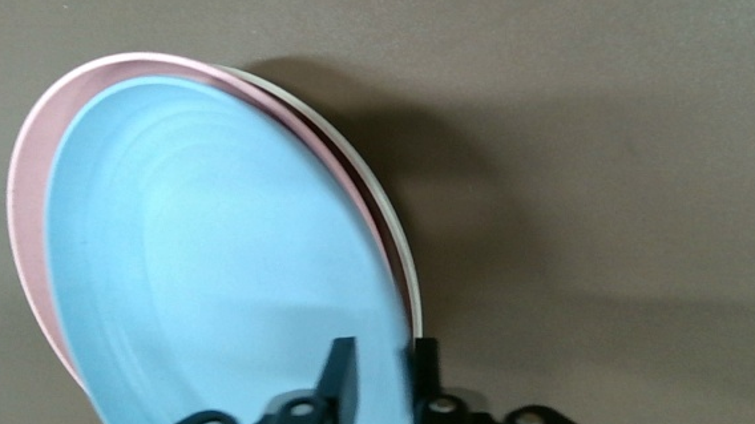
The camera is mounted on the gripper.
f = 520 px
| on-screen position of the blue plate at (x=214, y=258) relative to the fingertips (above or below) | above |
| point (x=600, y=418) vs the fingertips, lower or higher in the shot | lower |
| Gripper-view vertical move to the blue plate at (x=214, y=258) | up |
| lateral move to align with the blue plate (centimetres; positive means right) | -7 |
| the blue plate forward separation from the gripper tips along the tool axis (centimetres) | 5 |
